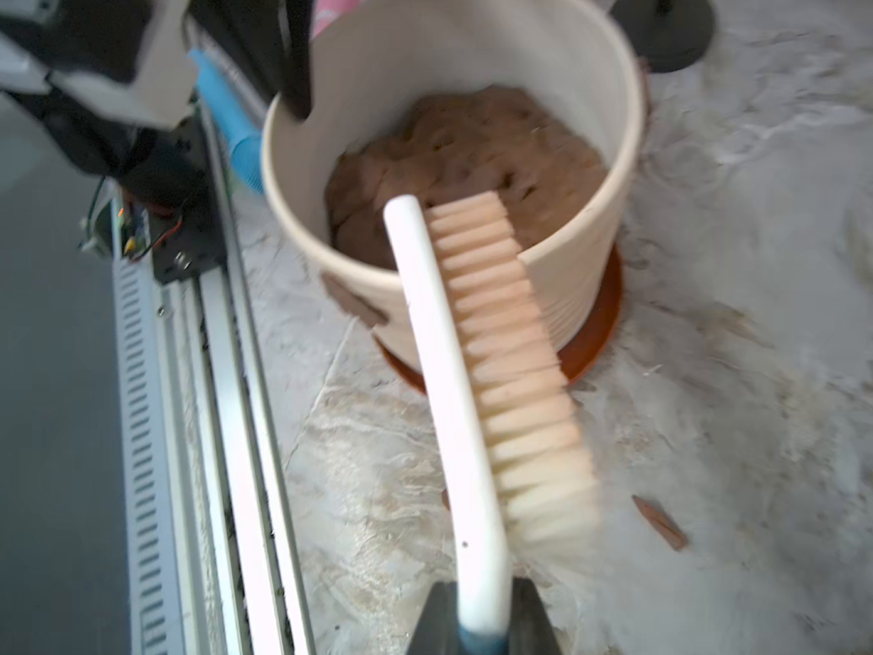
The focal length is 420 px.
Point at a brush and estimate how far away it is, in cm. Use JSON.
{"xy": [470, 259], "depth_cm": 11.1}
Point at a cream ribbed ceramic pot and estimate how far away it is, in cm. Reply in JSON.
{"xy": [424, 41], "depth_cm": 26.7}
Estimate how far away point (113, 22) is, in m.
0.127
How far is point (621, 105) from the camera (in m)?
0.222
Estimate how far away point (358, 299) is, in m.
0.216
